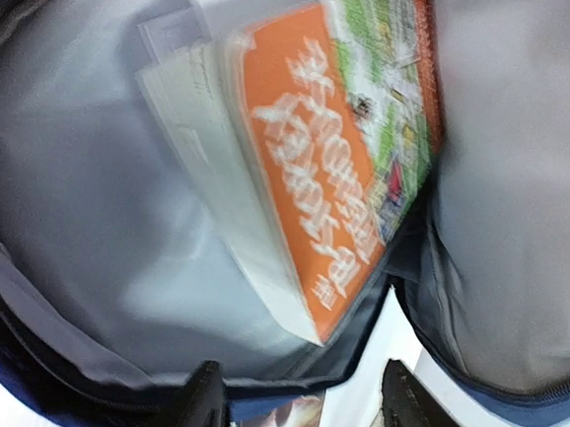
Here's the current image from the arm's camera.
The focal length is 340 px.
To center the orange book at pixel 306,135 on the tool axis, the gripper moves 0.1 centimeters to the left and 6.1 centimeters up.
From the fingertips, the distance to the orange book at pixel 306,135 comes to 7.5 centimeters.
